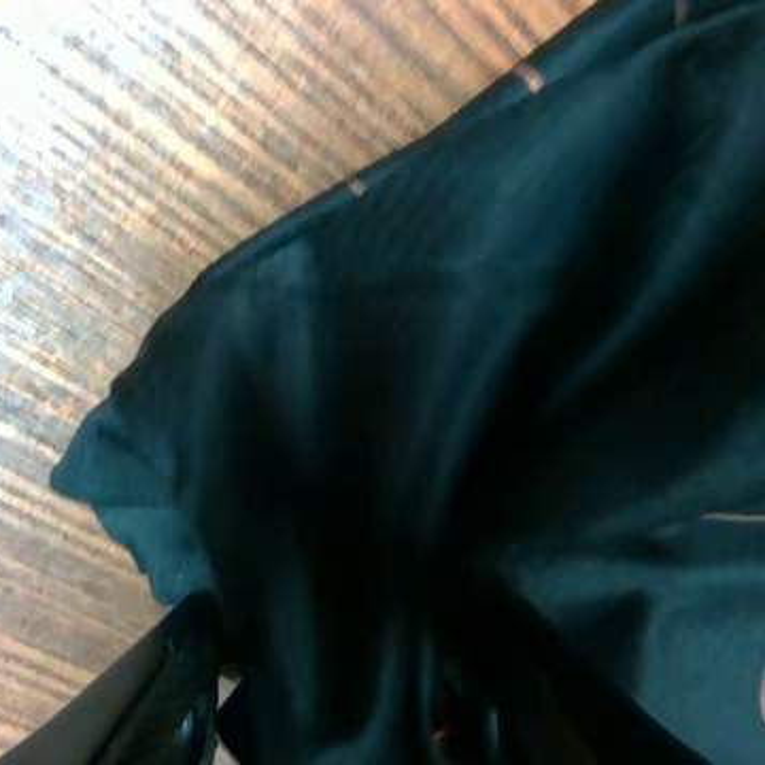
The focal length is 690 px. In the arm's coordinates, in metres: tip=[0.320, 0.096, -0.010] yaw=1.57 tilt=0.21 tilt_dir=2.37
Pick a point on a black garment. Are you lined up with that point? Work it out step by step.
Black garment: at (617, 370)
Spot straight below the gripper: (352, 620)
Offset right in the image ~ 0.036 m
Offset up in the image ~ 0.035 m
Image right, in the arm's axes = (cos(yaw), sin(yaw)) = (cos(1.57), sin(1.57)) = (0.001, 1.000)
Image up, in the arm's axes = (-sin(yaw), cos(yaw)) = (-1.000, 0.001)
Move = offset right * image right + offset up * image up = 0.036 * (0.001, 1.000) + 0.035 * (-1.000, 0.001) = (-0.035, 0.036) m
Goal = tip + move = (0.320, 0.096) + (-0.035, 0.036) = (0.285, 0.132) m
Length of the move = sqrt((-0.035)**2 + 0.036**2) = 0.050 m
Lined up (within 0.02 m)? 0.050 >= 0.02, so no
